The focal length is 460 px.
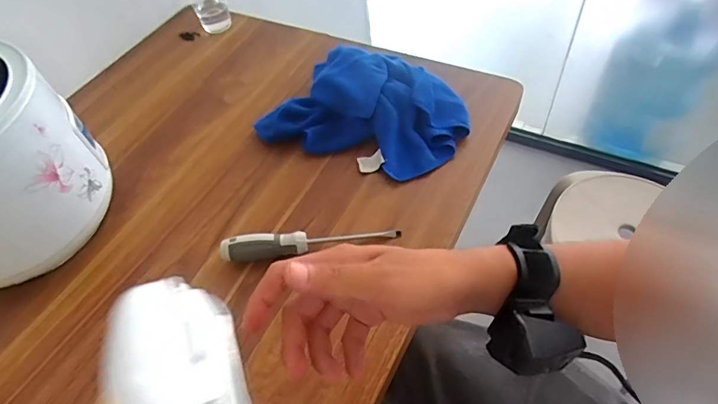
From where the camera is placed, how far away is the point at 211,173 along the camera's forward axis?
1.874 feet

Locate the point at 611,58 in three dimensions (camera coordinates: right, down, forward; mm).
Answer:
(661, -377, 1195)

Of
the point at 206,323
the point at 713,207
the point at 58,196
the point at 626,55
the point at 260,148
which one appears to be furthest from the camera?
the point at 713,207

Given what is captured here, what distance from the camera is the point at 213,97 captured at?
675 mm

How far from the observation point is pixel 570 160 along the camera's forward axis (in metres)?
1.489

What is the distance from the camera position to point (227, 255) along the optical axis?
0.471 metres

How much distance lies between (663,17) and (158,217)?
1.209m

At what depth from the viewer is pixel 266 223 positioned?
20.30 inches

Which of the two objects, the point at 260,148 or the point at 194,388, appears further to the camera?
the point at 260,148

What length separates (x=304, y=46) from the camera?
0.710 metres

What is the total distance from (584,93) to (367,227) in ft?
3.591

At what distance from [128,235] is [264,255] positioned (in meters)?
0.178

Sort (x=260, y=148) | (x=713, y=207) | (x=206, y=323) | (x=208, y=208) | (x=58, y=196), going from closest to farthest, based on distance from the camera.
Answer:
(x=206, y=323) → (x=58, y=196) → (x=208, y=208) → (x=260, y=148) → (x=713, y=207)

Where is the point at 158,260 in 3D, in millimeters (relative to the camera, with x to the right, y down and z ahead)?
(-219, 64, 503)

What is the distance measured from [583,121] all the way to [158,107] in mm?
1212

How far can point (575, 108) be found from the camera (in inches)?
53.83

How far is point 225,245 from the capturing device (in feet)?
1.545

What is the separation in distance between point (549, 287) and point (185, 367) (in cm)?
24.6

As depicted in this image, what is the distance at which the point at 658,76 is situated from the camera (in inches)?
46.76

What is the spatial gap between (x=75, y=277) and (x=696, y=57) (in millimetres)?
1377

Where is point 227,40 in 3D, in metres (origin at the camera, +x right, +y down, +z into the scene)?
(-0.223, -0.275, 0.782)

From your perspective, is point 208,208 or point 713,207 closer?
point 208,208

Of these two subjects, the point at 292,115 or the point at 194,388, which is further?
the point at 292,115
